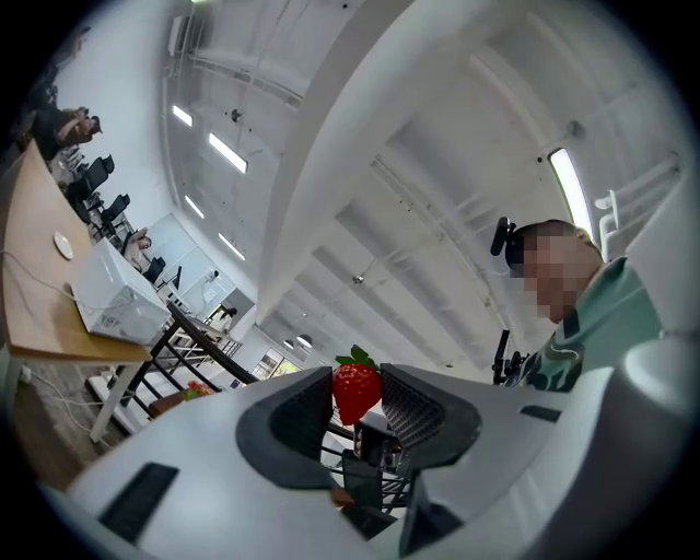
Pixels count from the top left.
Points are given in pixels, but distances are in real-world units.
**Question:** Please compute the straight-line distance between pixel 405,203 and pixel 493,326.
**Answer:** approximately 3.11 m

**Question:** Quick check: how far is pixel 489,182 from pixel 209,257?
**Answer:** approximately 7.46 m

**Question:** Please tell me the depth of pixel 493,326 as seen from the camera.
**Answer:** approximately 2.80 m

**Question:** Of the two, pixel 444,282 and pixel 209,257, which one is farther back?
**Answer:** pixel 209,257

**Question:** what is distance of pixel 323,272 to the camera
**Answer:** approximately 4.41 m

